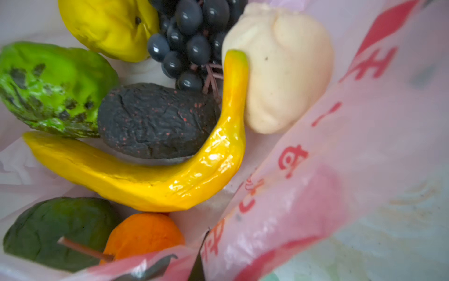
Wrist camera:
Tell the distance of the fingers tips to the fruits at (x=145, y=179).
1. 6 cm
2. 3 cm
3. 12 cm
1
